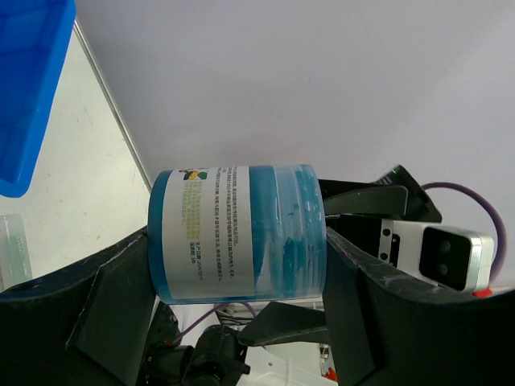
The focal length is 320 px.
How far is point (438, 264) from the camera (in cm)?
23.9
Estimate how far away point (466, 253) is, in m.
0.219
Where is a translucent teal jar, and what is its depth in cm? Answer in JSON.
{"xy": [288, 252], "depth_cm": 11.9}
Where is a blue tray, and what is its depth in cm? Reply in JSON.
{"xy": [36, 27], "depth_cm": 26.3}
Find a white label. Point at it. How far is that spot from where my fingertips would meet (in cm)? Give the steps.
Where the fingertips would meet: pixel (240, 231), depth ~ 14.9 cm
White label: pixel (206, 205), depth ~ 12.4 cm
Forward = object depth - fingertip depth = 12.4 - 14.9 = -2.5 cm
Right of the fingertips ~ -1.2 cm
Down from the fingertips ~ -1.3 cm
Straight-line distance = sqrt(forward**2 + right**2 + down**2) = sqrt((-2.5)**2 + (-1.2)**2 + (-1.3)**2) = 3.1 cm
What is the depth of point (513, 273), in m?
0.692
